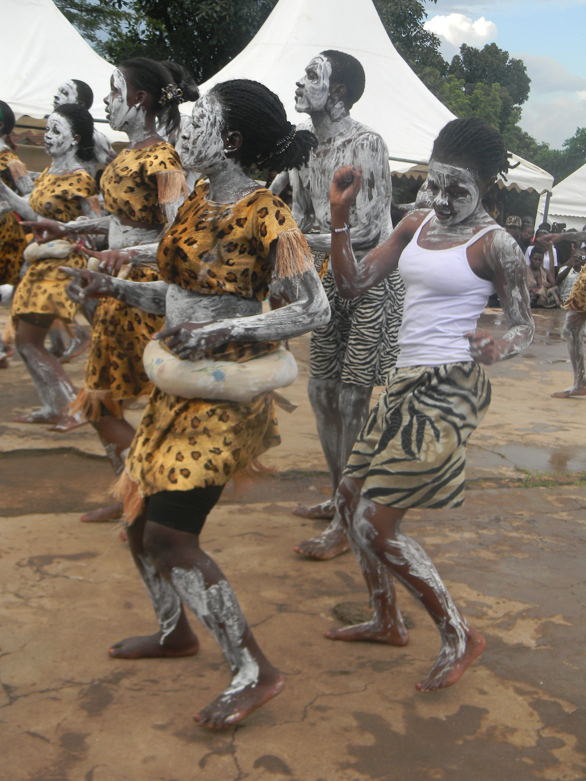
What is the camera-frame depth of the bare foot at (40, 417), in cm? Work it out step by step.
Edges: (15, 418), (60, 420)
True size across the view ≈ 22.0 cm
Apparent size = √((60 − 15)² + (420 − 418)²) = 45 px
Focal length ≈ 1060 px
Distance = focal length × true size ÷ apparent size = 1060 × 22.0 ÷ 45 = 518.2 cm
